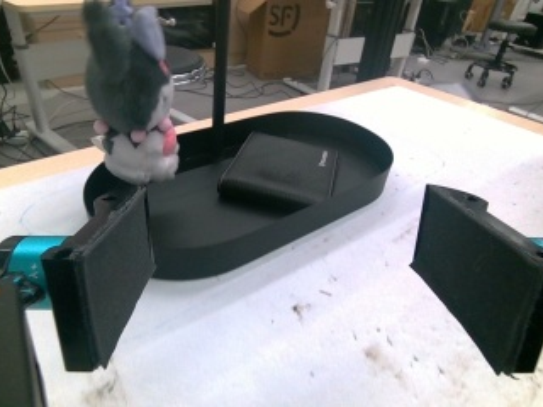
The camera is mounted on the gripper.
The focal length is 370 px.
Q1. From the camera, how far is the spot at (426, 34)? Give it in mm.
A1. I'd estimate 3719 mm.

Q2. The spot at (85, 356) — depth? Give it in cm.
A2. 7.0 cm from the camera.

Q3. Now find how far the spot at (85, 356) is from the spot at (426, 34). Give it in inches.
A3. The distance is about 170.2 in.

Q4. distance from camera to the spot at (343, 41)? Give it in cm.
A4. The spot at (343, 41) sits about 216.3 cm away.

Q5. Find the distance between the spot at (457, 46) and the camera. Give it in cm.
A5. Roughly 383.4 cm.

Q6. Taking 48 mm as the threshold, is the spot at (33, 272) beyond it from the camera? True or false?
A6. True

